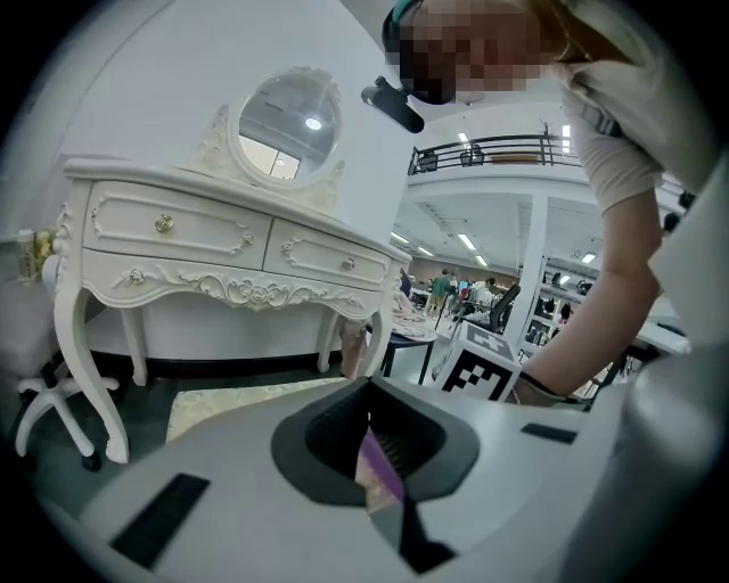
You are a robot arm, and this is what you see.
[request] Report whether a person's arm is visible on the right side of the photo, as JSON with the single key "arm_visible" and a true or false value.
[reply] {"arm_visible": true}
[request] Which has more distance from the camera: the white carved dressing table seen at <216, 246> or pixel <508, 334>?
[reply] pixel <508, 334>
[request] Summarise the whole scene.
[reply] A white, ornately carved dressing table with a mirror stands against a pale wall on the left. On the right, a person with a blurred-out face leans in, near a cube with black-and-white square markers. Behind them is a large, busy indoor space with ceiling lights and an upper level with a railing.
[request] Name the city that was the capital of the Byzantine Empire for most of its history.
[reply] Constantinople
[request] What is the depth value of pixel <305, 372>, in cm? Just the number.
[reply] 92.0
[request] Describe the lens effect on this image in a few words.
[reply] Strong fisheye distortion with dark corners
